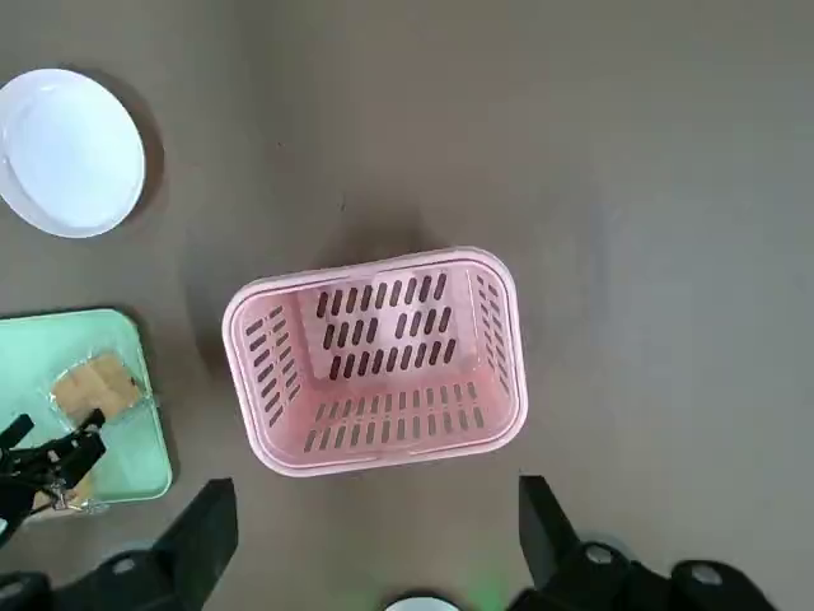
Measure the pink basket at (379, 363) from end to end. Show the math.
Physical span ≈ 27.3 cm
Endpoints: (236, 387), (519, 342)
Span in pixels = √((519 − 236)² + (387 − 342)²) = 287 px
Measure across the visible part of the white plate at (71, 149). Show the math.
Physical span ≈ 18.4 cm
Endpoints: (72, 73), (72, 237)
Span in pixels = 237 − 73 = 164 px
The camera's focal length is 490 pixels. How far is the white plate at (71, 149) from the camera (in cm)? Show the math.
Depth = focal length × physical span / span in pixels = 490 × 18.4 / 164 = 55.0 cm
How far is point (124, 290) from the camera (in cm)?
61.2
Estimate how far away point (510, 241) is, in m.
0.583
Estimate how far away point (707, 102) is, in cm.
54.2
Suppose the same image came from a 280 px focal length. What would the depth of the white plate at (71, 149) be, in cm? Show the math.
Depth = focal length × physical span / span in pixels = 280 × 18.4 / 164 = 31.4 cm
